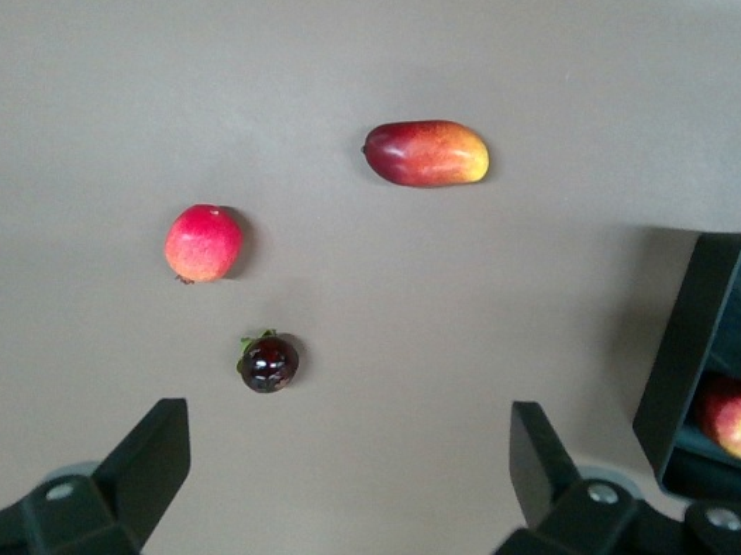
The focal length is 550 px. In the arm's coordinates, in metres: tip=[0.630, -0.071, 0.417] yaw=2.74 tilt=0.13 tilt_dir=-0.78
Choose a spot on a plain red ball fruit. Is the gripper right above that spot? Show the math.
Plain red ball fruit: at (202, 248)
Spot straight below the gripper: (424, 265)
Offset right in the image ≈ -0.216 m
Offset up in the image ≈ 0.027 m
Image right, in the arm's axes = (cos(yaw), sin(yaw)) = (cos(2.74), sin(2.74)) = (-0.920, 0.391)
Image up, in the arm's axes = (-sin(yaw), cos(yaw)) = (-0.391, -0.920)
Move = offset right · image right + offset up · image up = -0.216 · (-0.920, 0.391) + 0.027 · (-0.391, -0.920) = (0.188, -0.109) m
New position = tip + move = (0.630, -0.071) + (0.188, -0.109) = (0.818, -0.180) m
Length of the move = √(0.188² + (-0.109)²) = 0.217 m
Lined up (within 0.02 m)? 0.217 ≥ 0.02, so no
